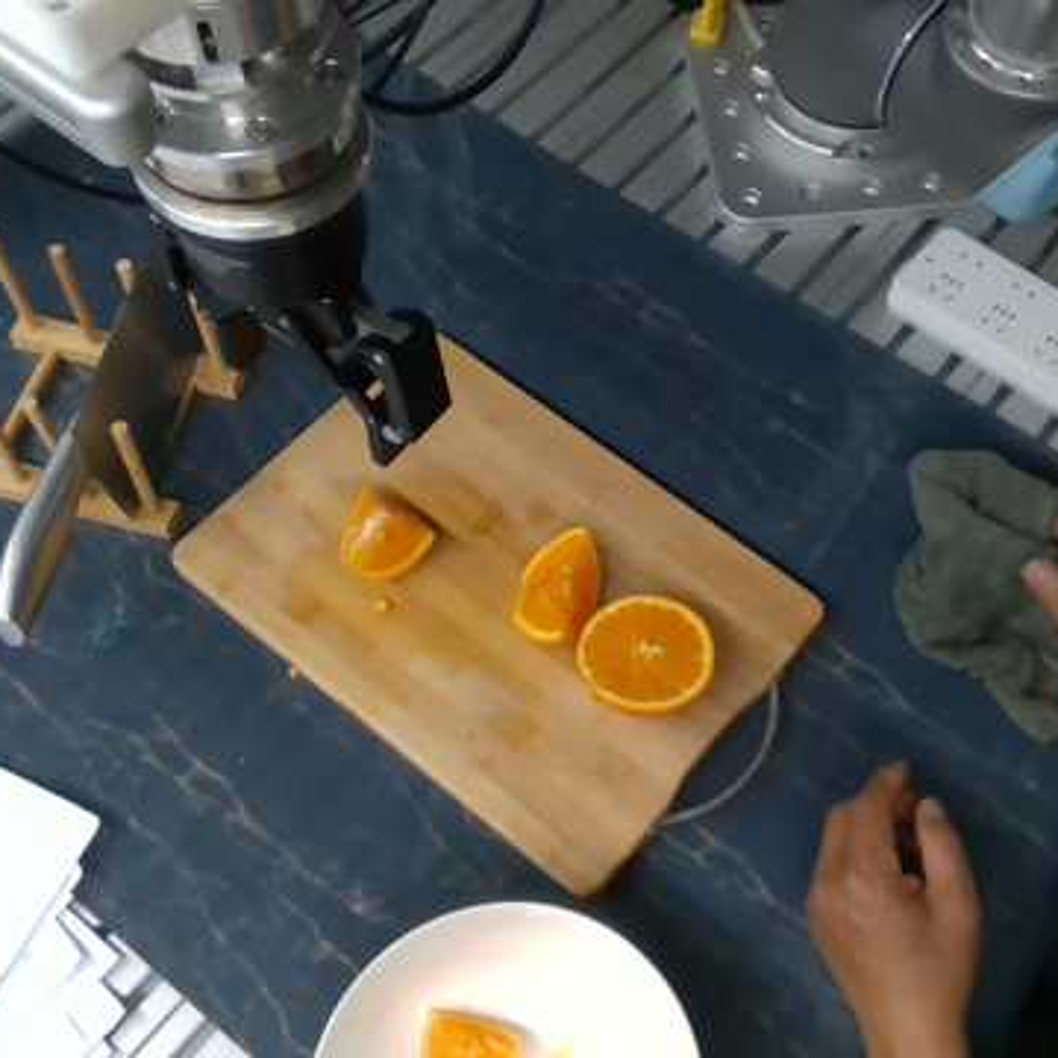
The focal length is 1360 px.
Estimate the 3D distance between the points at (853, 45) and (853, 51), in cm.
0.4
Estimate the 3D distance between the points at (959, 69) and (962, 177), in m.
0.08
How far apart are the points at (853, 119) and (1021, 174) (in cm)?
15.8
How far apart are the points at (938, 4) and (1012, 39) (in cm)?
10.1
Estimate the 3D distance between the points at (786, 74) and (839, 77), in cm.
5.6
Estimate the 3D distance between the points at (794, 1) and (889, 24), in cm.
7.6
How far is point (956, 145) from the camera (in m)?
0.90
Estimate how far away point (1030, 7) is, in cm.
78.3
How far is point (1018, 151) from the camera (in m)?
0.86
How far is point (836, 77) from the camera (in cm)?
95.1
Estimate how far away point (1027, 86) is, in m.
0.83
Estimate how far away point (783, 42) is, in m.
0.98
